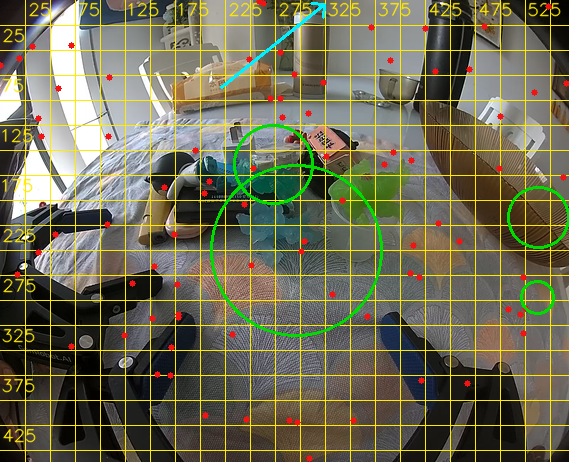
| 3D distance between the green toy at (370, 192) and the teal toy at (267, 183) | 66 millimeters. |
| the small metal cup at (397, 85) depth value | 350 millimeters. |
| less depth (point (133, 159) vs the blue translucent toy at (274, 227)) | The blue translucent toy at (274, 227). |
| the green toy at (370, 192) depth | 106 millimeters. |
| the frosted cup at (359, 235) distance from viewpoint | 113 millimeters. |
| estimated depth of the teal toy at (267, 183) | 139 millimeters. |
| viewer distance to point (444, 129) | 118 millimeters. |
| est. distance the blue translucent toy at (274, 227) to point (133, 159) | 256 millimeters. |
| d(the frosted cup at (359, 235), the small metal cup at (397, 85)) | 495 millimeters. |
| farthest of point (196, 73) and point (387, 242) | Point (196, 73). |
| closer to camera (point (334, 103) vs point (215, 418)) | Point (215, 418). |
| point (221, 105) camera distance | 330 millimeters. |
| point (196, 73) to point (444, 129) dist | 452 millimeters. |
